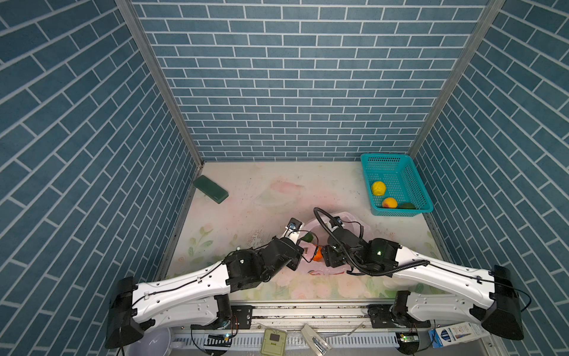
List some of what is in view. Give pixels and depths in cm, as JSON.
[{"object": "yellow lemon fruit", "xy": [378, 187], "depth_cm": 105.5}, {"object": "white small device", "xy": [317, 343], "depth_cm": 68.8}, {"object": "green rectangular box", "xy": [217, 193], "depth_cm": 110.1}, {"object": "green digital timer", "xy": [274, 342], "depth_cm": 69.1}]
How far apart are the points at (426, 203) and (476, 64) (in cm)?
56.1
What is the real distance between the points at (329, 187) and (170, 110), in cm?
83.4
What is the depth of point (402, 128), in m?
1.12
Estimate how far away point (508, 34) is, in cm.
68.9
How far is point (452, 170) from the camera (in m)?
0.93
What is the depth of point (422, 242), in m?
0.94
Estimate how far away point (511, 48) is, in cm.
68.6
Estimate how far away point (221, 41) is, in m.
0.81
